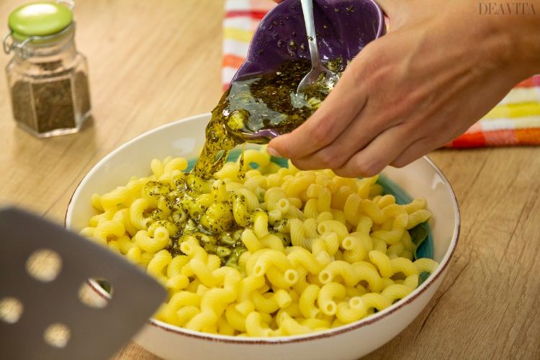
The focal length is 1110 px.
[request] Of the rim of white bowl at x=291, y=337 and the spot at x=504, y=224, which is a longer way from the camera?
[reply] The spot at x=504, y=224 is the more distant one.
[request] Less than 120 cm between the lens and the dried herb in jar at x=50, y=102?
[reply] yes
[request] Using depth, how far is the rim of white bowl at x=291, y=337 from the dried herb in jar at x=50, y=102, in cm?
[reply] Looks like 34.1 cm.
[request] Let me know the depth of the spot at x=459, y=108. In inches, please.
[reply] 25.2 in, roughly.
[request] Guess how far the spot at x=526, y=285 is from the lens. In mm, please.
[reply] Close to 717 mm.
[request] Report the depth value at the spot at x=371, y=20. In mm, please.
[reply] Estimated at 706 mm.
